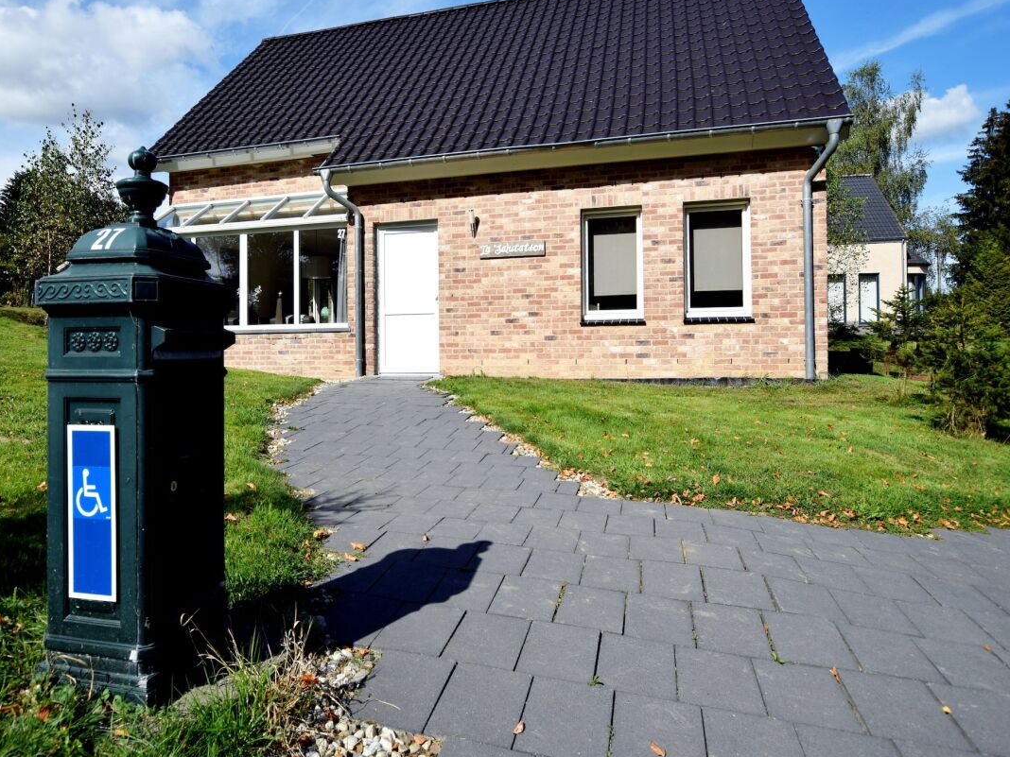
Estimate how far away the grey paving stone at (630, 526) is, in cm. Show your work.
Opposite edges: (606, 523), (655, 527)
Physical size: about 30.7 cm
Size in the image = sqrt((655 - 606)^2 + (527 - 523)^2) = 49 px
Focal length: about 680 px
Distance = focal length * physical size / size in the image = 680 * 30.7 / 49 = 426.0 cm
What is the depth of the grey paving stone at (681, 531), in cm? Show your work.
Opposite edges: (656, 527), (706, 533)
Physical size: about 31.4 cm
Size in the image = sqrt((706 - 656)^2 + (533 - 527)^2) = 50 px
Distance = focal length * physical size / size in the image = 680 * 31.4 / 50 = 427.0 cm
